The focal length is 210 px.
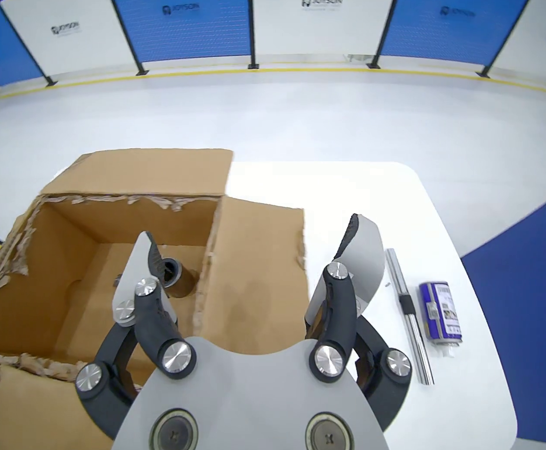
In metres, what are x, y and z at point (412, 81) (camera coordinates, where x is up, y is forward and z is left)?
(1.594, 2.267, -1.547)

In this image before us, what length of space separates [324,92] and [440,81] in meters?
1.465

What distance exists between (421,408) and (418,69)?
3415mm

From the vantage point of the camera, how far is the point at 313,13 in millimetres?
2042

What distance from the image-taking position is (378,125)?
5.916 feet

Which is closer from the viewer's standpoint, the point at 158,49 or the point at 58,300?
the point at 58,300

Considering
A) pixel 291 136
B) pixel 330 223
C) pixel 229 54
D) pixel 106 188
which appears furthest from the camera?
pixel 229 54

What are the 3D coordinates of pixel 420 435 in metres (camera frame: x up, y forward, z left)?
(-0.293, 0.275, -0.206)

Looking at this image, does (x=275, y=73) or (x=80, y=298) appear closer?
(x=80, y=298)

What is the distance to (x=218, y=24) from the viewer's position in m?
2.062

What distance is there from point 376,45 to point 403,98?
2.724 feet

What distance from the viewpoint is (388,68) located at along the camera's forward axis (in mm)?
2435

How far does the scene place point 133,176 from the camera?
1.019 ft

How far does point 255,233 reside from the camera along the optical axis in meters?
0.277

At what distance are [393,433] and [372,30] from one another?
10.517 feet

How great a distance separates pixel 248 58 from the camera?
92.68 inches

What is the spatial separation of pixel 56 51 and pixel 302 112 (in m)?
3.007

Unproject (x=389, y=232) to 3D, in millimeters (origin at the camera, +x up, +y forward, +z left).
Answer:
(-20, 449, -241)

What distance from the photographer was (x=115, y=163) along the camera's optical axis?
33.1 cm

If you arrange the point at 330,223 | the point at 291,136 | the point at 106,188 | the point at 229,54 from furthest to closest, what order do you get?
the point at 229,54 → the point at 291,136 → the point at 330,223 → the point at 106,188

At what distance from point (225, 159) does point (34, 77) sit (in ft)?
13.075

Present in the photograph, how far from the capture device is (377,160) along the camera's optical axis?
5.094ft

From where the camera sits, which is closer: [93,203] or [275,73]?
[93,203]
